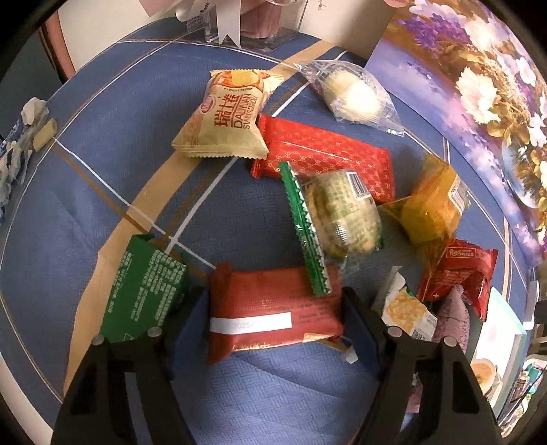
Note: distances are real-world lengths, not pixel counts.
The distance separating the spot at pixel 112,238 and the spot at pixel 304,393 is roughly 0.168 m.
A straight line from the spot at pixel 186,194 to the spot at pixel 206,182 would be 0.016 m long.
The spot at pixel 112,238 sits 0.117 m from the camera.
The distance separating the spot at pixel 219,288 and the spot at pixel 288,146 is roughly 0.104 m.
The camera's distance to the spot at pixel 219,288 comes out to 0.104 m.
